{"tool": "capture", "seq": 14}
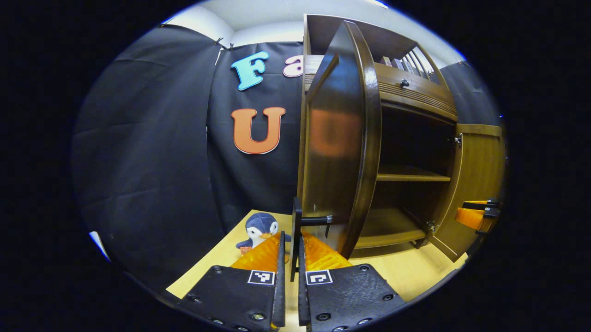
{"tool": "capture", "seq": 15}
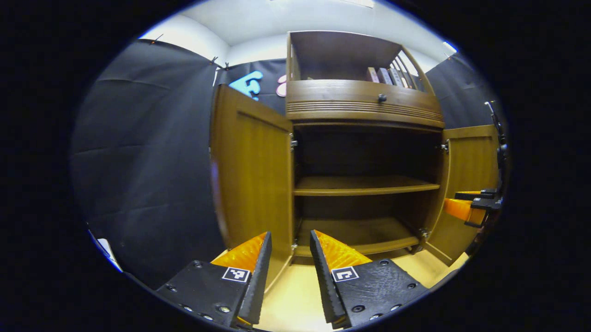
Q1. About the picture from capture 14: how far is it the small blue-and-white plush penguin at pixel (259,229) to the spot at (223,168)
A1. About 60 cm.

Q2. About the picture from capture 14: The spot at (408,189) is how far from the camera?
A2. Depth: 59 cm.

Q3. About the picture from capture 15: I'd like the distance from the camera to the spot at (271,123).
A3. Its depth is about 27 cm.

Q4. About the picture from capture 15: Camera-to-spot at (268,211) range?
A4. Its depth is about 28 cm.

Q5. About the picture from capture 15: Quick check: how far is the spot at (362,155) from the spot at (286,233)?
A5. Around 58 cm.

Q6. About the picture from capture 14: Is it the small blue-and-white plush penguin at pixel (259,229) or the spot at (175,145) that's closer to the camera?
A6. I'd say the small blue-and-white plush penguin at pixel (259,229).

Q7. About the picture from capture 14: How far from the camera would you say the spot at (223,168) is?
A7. Estimated at 83 cm.

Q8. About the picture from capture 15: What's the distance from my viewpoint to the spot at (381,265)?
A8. Maybe 6 cm.

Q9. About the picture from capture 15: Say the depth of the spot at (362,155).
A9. Around 71 cm.

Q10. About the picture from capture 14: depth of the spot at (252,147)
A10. Roughly 80 cm from the viewpoint.

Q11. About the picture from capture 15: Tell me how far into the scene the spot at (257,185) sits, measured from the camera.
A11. 24 cm, roughly.

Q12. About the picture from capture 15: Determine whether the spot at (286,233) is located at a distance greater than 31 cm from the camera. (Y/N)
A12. Y

